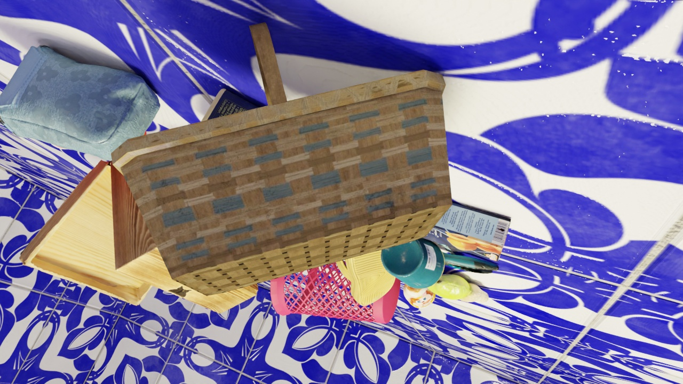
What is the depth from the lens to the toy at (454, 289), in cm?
91.7
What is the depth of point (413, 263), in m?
0.662
